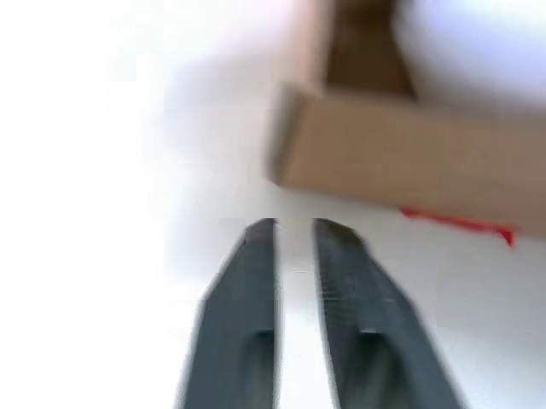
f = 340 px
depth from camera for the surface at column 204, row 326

around 2.4 in

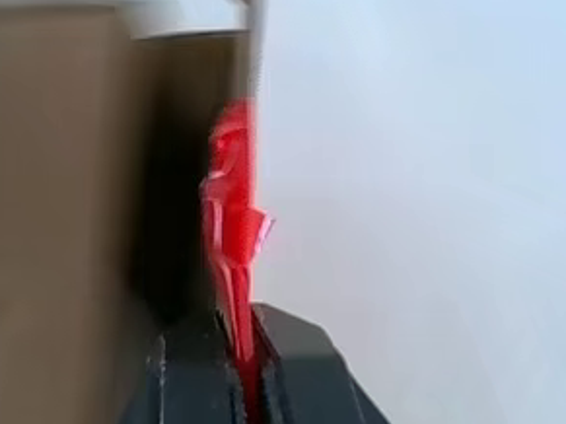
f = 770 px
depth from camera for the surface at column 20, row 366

around 4.0 in

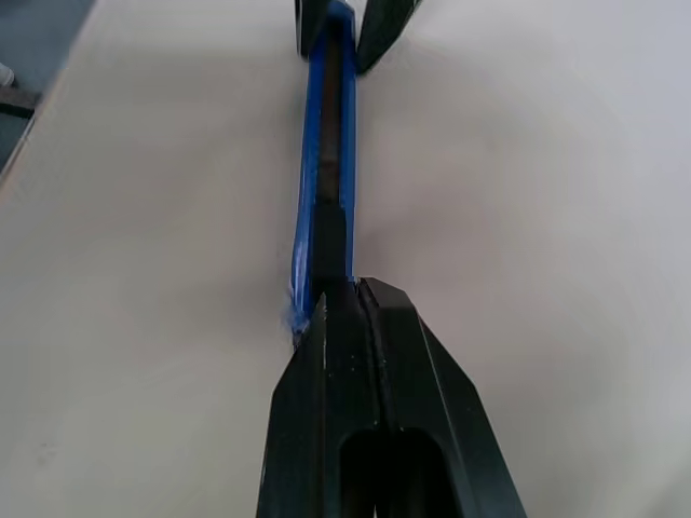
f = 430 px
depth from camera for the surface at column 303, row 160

around 4.5 in

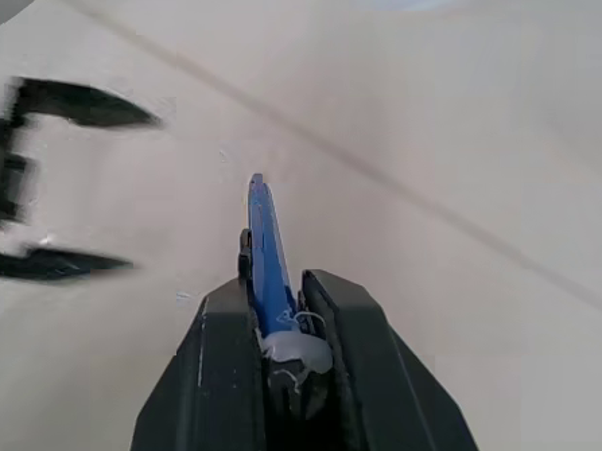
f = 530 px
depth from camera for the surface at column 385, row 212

around 12.3 in

